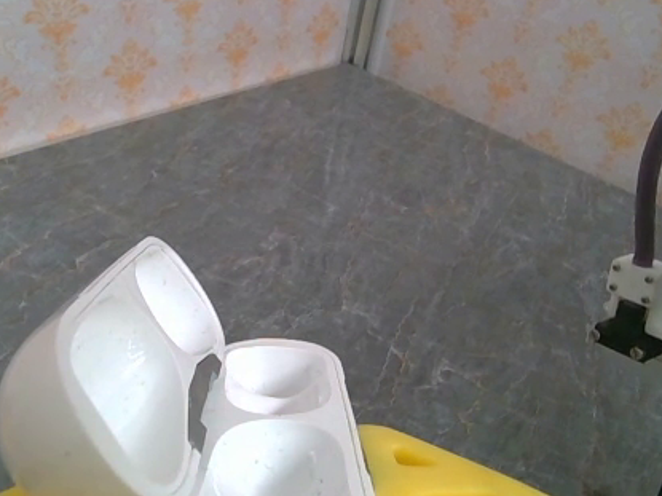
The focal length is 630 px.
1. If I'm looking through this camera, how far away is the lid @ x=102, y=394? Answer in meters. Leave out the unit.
0.061
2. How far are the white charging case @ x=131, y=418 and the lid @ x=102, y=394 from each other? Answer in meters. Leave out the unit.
0.004
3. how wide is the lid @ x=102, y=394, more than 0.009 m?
Yes.
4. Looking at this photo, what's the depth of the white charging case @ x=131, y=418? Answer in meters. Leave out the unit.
0.063
